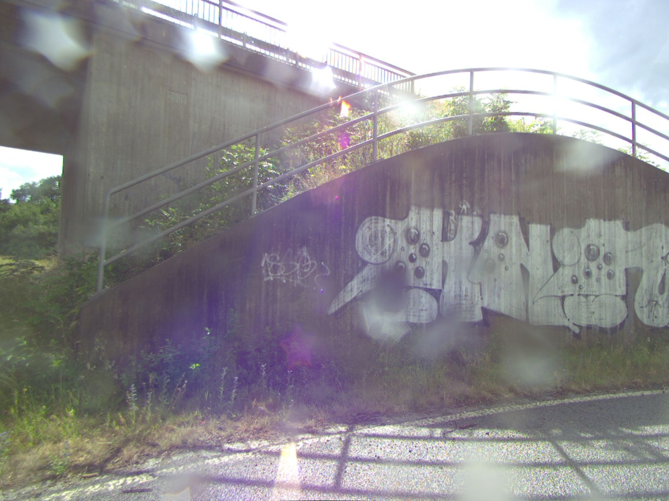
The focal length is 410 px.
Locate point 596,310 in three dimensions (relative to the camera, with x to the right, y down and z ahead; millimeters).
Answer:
(4815, 1063, 7631)

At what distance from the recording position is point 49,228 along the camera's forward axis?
5095 centimetres

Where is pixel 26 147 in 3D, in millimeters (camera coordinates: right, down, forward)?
(-11748, -3795, 15542)

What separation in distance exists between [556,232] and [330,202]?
4.30 meters

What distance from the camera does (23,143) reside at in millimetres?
14880

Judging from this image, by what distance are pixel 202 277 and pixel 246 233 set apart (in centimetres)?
83

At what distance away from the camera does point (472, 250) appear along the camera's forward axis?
704 cm

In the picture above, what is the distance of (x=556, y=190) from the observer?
7666 millimetres

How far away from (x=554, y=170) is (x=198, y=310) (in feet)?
21.7

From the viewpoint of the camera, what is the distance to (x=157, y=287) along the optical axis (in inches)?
199

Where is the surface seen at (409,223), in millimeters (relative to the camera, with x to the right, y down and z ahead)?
(1197, -423, 6622)

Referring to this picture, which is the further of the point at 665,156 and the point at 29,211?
the point at 29,211

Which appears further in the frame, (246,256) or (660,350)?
(660,350)

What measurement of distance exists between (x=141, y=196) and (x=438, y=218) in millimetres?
6411

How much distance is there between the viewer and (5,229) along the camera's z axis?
2053 inches

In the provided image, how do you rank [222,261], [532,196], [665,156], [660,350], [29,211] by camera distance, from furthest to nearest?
1. [29,211]
2. [665,156]
3. [532,196]
4. [660,350]
5. [222,261]

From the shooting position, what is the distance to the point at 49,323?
5.22 m

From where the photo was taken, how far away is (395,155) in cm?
656

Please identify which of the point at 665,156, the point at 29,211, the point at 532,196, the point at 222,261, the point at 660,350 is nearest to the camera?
the point at 222,261

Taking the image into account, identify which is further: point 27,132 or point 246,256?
point 27,132

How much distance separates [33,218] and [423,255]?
62452mm

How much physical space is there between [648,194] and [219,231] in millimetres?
7993

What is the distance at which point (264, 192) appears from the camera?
7.02m
